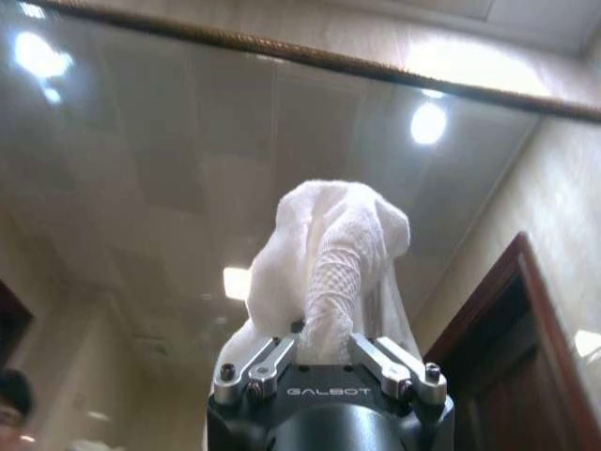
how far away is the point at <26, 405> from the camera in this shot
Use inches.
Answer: Around 44.1 inches.
